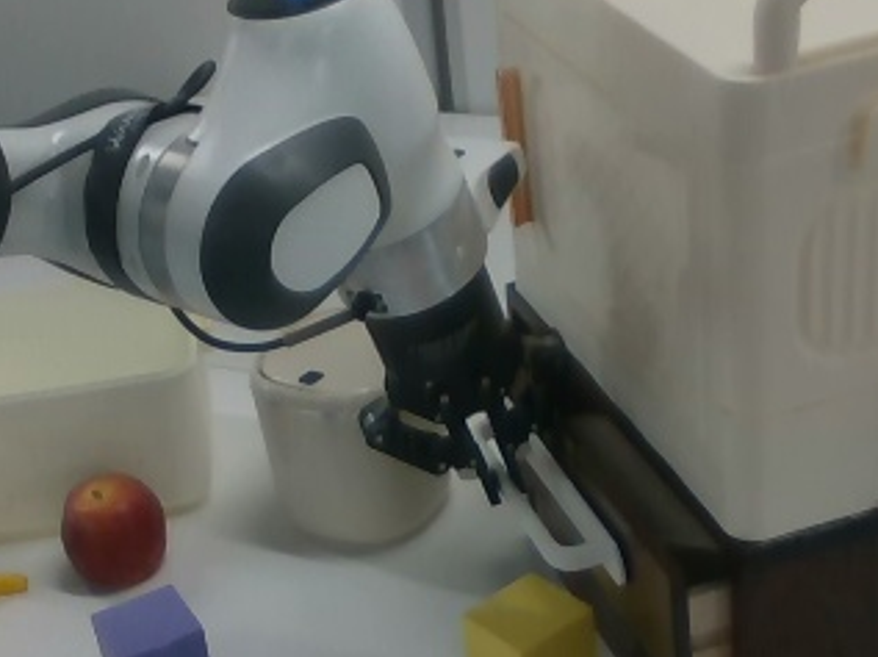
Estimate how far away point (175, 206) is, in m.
0.77
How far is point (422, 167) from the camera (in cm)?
83.8
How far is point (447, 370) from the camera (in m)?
0.92
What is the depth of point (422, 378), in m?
0.92
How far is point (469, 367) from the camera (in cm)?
92.0
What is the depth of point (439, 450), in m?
1.00
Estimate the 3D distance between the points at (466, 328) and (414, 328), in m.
0.03
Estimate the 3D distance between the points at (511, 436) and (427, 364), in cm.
9.9
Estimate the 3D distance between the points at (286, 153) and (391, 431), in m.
0.24
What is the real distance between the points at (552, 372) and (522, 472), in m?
0.08
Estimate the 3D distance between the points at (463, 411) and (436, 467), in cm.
4.1
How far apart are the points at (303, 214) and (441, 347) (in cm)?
16.2
